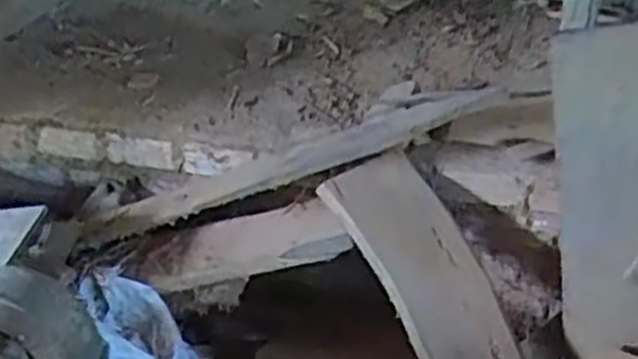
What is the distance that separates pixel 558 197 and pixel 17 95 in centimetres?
115.3

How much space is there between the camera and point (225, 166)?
162.7cm

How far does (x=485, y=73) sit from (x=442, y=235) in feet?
1.291

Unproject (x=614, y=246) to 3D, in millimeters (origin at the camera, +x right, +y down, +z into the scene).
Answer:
(495, 111, 1329)

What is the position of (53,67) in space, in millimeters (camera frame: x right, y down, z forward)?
(-592, -249, 1896)

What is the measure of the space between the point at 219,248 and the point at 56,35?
81.1 centimetres

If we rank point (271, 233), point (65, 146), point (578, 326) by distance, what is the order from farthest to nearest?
point (65, 146) > point (271, 233) > point (578, 326)

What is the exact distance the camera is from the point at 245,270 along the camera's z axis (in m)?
1.475

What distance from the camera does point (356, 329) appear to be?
164.0 centimetres

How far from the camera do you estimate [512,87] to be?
1.426 metres

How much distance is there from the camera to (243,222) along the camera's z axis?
156.3 centimetres

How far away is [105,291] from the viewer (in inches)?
59.83

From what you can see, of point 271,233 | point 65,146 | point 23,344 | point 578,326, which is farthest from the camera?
point 65,146

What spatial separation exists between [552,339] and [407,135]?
1.516 ft

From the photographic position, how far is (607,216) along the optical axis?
1320mm

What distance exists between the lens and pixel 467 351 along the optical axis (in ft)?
4.363

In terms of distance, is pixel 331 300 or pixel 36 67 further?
pixel 36 67

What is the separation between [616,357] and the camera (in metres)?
1.264

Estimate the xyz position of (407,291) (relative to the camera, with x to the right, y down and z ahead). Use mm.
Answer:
(152, 191, 1367)

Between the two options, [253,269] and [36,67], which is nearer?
[253,269]

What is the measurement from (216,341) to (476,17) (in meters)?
0.989

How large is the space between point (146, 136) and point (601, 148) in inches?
35.28

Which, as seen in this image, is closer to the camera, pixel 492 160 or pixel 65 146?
pixel 492 160
